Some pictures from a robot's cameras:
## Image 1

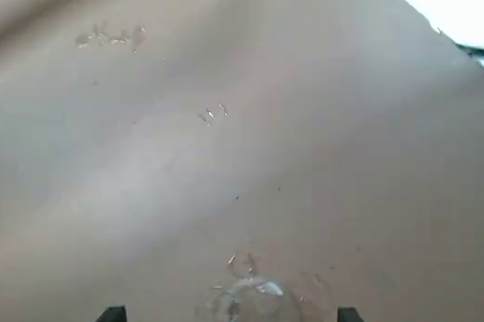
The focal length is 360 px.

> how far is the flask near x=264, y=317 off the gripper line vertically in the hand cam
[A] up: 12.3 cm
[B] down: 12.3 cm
[B] down: 12.3 cm
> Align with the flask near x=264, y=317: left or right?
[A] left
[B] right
[B] right
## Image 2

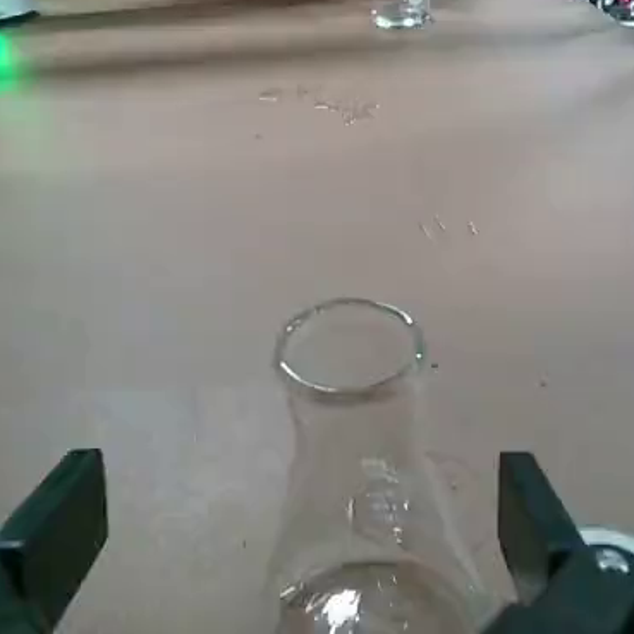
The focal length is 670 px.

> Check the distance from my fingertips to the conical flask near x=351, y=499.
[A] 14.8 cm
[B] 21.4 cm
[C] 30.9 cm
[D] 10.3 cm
[A] 14.8 cm
